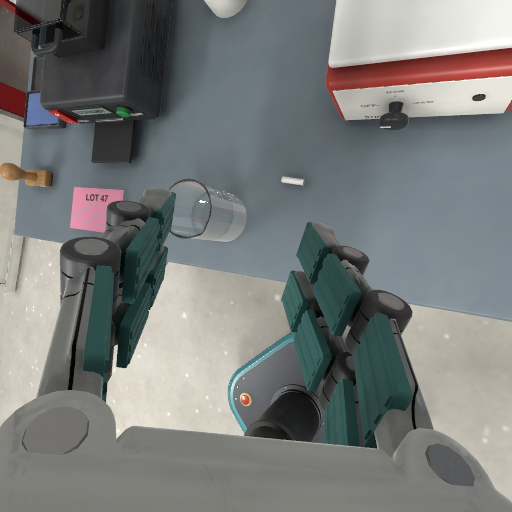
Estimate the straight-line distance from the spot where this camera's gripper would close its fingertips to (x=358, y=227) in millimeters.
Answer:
282

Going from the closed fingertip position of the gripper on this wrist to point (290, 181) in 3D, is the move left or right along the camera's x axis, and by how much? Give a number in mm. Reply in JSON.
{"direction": "right", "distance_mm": 55}

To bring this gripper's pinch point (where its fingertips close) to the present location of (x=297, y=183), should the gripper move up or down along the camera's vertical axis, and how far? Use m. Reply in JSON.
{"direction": "up", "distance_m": 0.099}

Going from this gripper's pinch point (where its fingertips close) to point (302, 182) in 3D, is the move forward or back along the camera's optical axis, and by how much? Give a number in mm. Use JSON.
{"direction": "forward", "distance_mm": 267}

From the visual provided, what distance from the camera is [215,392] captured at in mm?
1476

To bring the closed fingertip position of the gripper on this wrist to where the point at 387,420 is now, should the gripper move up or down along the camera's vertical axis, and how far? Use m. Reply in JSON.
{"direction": "down", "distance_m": 0.030}

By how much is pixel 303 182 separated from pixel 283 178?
28mm

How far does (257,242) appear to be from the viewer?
0.45 m

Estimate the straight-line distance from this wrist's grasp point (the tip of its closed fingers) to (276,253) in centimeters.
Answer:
29.2

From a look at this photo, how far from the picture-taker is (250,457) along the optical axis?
0.05 metres

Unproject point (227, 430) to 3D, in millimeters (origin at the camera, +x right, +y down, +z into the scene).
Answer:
(-126, 771, 1447)

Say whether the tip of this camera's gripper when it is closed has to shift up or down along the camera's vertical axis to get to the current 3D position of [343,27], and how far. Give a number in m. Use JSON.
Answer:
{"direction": "up", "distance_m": 0.214}

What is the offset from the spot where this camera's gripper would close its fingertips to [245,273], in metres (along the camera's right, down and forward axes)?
(-0.005, 0.019, 0.309)

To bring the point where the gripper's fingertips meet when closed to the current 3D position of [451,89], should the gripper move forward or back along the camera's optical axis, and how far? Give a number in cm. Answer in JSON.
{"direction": "forward", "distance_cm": 14.3}

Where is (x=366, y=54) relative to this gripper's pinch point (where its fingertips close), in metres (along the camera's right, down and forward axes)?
(0.108, -0.184, 0.141)

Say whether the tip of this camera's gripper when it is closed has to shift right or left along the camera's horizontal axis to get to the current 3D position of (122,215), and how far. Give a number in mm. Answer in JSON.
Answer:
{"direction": "left", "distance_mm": 36}

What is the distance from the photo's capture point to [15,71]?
2163mm

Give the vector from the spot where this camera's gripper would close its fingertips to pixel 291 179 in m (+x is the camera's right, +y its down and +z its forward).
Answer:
(0.056, -0.104, 0.273)
